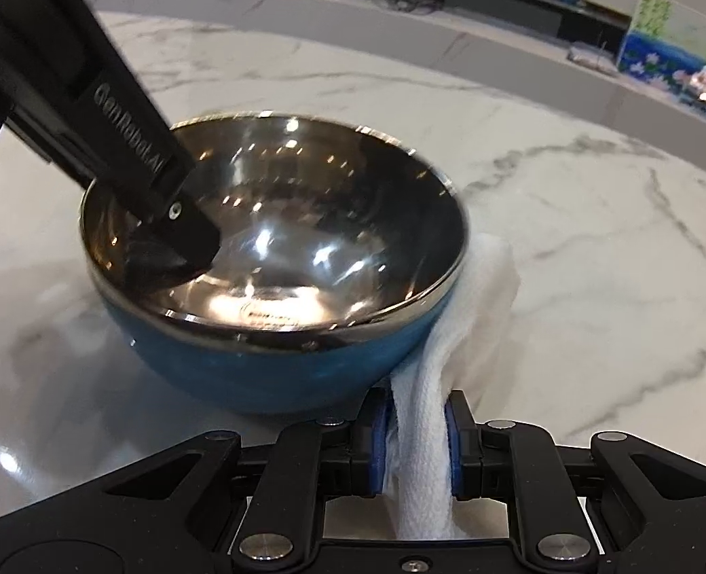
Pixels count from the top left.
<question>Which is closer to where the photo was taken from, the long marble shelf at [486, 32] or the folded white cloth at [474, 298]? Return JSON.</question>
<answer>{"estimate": "folded white cloth"}</answer>
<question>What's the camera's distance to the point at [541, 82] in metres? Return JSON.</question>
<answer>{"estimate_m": 1.272}</answer>
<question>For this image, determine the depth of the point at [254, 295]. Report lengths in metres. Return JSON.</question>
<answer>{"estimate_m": 0.178}</answer>
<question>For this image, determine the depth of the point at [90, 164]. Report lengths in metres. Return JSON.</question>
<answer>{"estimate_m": 0.115}</answer>
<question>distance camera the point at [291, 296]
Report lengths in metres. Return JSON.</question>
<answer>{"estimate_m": 0.178}</answer>
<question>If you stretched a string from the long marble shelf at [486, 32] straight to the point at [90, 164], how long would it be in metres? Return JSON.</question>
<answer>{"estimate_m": 1.486}</answer>
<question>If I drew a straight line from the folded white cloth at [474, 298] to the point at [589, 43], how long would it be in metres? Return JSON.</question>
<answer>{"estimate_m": 1.651}</answer>
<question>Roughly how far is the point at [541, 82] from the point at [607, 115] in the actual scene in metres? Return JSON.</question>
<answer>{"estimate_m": 0.209}</answer>
